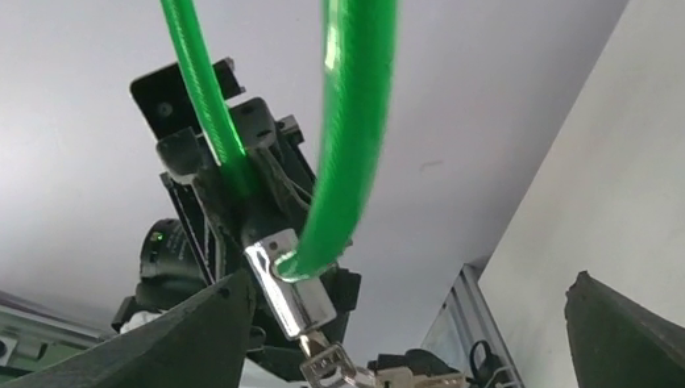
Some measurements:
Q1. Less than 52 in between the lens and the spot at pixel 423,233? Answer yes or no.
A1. yes

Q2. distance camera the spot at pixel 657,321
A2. 10.2 cm

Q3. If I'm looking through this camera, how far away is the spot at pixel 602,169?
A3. 56.6 cm

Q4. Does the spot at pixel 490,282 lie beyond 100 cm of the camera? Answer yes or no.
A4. no

